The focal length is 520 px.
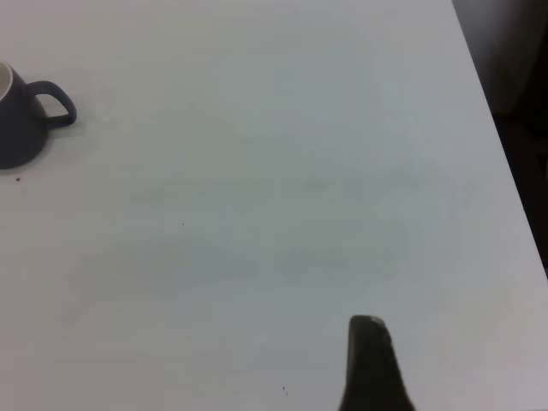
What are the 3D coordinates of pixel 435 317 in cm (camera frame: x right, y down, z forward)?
(15.1, 9.7, 47.5)

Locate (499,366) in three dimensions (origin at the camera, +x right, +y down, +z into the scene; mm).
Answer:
(198, 135, 453)

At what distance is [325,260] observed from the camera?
0.505 meters

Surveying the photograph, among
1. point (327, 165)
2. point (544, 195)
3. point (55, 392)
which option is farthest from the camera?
point (544, 195)

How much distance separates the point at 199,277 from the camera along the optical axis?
499mm

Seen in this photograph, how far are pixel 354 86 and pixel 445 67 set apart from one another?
0.112 metres

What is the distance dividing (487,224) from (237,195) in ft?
0.827

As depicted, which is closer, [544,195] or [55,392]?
[55,392]

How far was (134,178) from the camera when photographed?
21.87 inches

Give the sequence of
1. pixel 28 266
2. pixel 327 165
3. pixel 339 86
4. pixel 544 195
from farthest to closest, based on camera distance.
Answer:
pixel 544 195 > pixel 339 86 > pixel 327 165 > pixel 28 266

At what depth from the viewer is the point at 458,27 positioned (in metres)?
0.652

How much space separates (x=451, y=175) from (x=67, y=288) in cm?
40.2

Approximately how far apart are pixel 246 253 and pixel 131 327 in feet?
0.414

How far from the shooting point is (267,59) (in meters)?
0.635

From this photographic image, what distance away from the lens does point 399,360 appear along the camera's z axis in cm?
45.7

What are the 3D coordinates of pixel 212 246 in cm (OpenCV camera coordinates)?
(-5.6, 3.6, 51.5)

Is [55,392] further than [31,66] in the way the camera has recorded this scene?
No

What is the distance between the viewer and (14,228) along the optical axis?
0.530m

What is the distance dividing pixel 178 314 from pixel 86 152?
21.7 centimetres

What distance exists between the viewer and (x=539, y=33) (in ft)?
3.477

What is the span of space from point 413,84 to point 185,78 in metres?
0.268

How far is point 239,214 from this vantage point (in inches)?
20.94

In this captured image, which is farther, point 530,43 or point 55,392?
point 530,43
